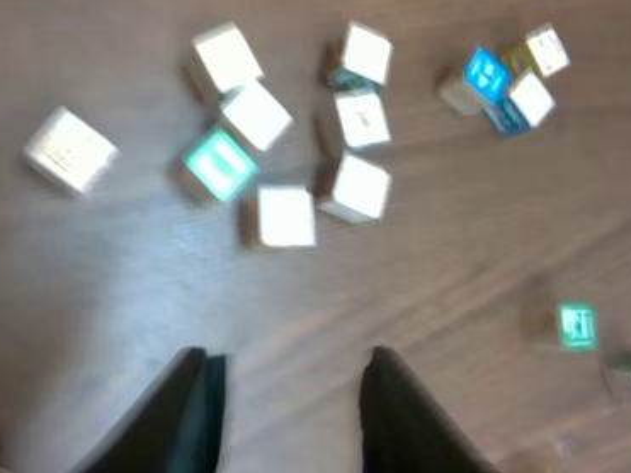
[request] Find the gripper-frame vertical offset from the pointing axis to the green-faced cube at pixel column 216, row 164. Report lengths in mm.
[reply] 51 mm down
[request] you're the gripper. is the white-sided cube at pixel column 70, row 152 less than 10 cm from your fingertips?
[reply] No
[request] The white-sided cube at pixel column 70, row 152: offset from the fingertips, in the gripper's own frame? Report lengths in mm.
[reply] 99 mm to the left, then 34 mm down, then 178 mm forward
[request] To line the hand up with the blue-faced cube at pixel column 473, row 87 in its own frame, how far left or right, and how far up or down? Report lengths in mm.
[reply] 134 mm to the right, then 34 mm down
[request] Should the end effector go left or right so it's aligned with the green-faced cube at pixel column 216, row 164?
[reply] Left
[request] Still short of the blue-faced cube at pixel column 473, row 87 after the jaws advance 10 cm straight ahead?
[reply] Yes
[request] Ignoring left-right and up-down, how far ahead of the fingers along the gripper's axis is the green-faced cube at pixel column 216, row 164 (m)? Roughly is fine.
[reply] About 0.20 m
